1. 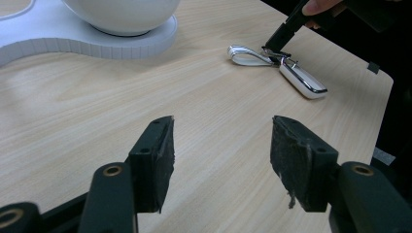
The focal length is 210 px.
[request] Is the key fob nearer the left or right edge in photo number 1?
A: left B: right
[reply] B
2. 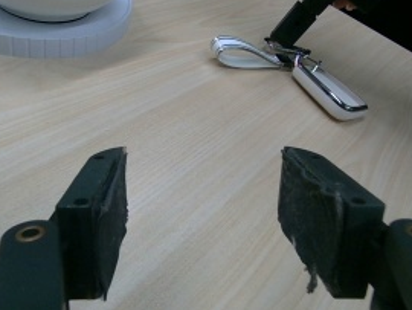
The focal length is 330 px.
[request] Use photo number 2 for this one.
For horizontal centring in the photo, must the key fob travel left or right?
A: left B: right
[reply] A
